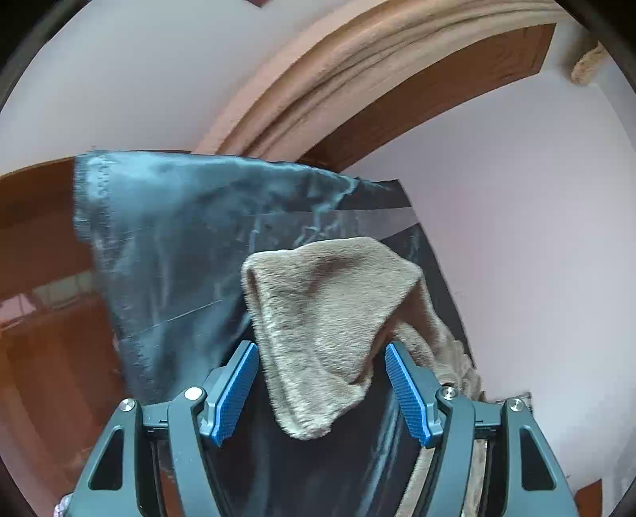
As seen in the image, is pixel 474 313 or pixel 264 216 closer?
pixel 264 216

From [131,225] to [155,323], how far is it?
2.14 inches

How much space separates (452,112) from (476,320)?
5.670 ft

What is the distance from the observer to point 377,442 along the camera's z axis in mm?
179

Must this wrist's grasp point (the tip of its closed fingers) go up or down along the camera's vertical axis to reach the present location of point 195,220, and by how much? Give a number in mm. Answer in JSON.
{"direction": "up", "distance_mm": 70}

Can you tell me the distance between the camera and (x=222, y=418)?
67 mm

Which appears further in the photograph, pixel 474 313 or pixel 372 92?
pixel 474 313

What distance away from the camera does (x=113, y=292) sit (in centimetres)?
8.4

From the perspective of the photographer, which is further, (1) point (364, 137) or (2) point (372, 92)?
(1) point (364, 137)

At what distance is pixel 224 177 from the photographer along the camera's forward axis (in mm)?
161

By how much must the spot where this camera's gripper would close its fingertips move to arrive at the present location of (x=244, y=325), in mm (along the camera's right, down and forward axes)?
(-45, -6, 7)

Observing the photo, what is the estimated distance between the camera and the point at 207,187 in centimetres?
14.7

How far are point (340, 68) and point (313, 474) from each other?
96.3 centimetres

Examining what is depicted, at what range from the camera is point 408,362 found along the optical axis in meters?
0.096

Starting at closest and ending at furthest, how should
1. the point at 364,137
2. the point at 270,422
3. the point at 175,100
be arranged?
the point at 270,422, the point at 175,100, the point at 364,137

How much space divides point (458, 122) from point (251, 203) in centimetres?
211.5

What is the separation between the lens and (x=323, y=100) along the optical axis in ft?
2.373

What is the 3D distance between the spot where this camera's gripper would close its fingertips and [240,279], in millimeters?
63

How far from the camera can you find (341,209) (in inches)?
10.92

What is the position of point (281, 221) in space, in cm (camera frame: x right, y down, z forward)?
(-3.3, -4.6, 19.8)

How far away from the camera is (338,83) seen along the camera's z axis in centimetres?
65.9

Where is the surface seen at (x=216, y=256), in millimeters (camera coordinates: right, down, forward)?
(-65, -13, 141)

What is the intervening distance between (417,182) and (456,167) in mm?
357

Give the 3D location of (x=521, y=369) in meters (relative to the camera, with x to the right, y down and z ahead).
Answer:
(1.672, 0.769, 1.445)

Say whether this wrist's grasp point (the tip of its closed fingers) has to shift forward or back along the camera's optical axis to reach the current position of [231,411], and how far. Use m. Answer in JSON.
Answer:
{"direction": "back", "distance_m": 0.054}

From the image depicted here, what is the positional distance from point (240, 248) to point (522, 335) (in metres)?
2.144

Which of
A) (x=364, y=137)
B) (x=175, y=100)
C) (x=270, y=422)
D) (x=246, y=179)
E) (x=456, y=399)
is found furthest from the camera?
(x=364, y=137)
